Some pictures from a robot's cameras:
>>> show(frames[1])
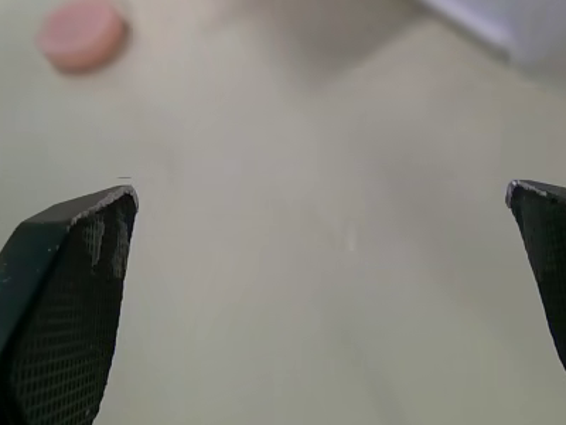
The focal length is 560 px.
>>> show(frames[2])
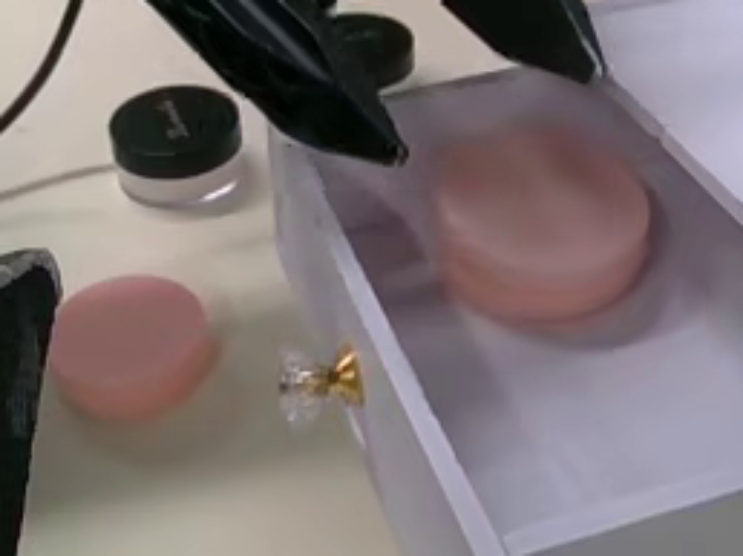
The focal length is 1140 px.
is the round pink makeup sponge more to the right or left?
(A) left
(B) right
A
